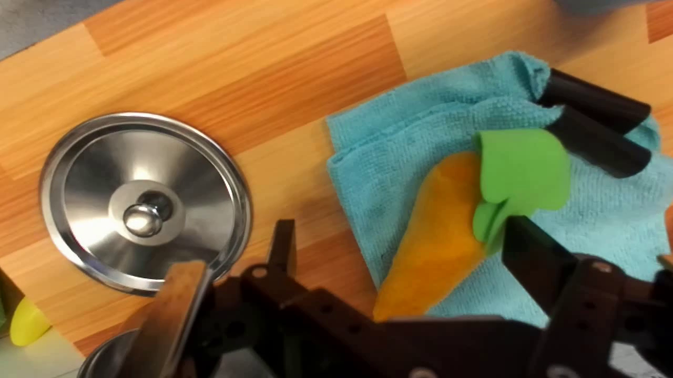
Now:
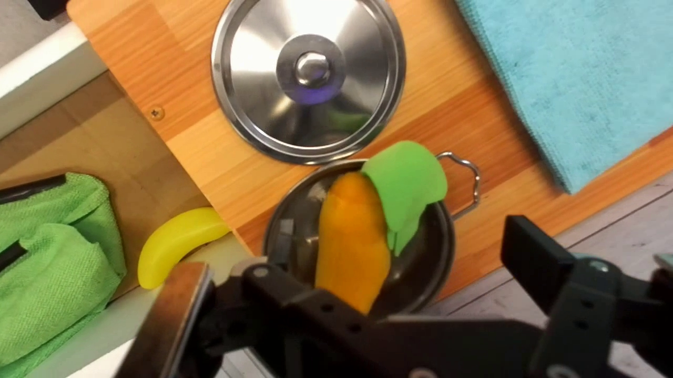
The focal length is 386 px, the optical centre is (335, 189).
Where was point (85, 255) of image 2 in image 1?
out of view
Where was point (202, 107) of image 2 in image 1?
[31, 233]
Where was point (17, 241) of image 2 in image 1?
out of view
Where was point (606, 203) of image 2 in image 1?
hidden
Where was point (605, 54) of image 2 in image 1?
hidden
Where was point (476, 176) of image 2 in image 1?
hidden
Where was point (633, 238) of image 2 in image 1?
out of view
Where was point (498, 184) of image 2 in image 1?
hidden
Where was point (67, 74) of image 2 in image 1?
out of view
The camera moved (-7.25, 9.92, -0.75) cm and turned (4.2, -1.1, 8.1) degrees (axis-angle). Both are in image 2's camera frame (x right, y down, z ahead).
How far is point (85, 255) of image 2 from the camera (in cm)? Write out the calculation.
In image 1: out of view, so can't triangulate
Depth by eye ≈ 26.0 cm
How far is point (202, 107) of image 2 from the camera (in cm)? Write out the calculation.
In image 1: (31, 233)
Lens distortion: small
Without the rotation = (31, 233) rotated by (-4.2, 1.1, -8.1) degrees = (50, 303)
Disparity in y = 303 - 107 = 196 px
Pixels from centre = 303 - 189 = 114 px
Depth = (focal length × move down - pixels from centre × move ahead) / disparity = (386 × 9.92 - 114 × (-0.75)) / 196 = (3829.12 - (-85.5)) / 196 = 3914.62 / 196 = 20.0 cm
